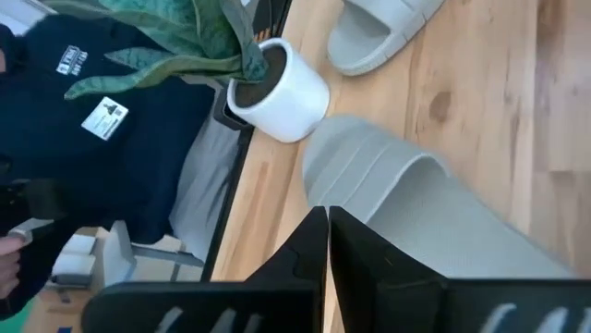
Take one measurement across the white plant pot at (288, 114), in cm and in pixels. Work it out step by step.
Physical size ≈ 8.6 cm
Edges: (255, 126), (306, 63)
Apparent size = √((306 - 255)² + (126 - 63)²) = 81 px
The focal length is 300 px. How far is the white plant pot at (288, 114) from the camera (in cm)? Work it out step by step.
Distance = focal length · physical size / apparent size = 300 · 8.6 / 81 = 31.9 cm
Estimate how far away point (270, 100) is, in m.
0.30
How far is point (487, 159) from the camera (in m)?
0.22
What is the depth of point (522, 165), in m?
0.21
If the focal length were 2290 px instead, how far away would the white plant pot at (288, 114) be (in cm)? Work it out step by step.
Distance = focal length · physical size / apparent size = 2290 · 8.6 / 81 = 243.1 cm
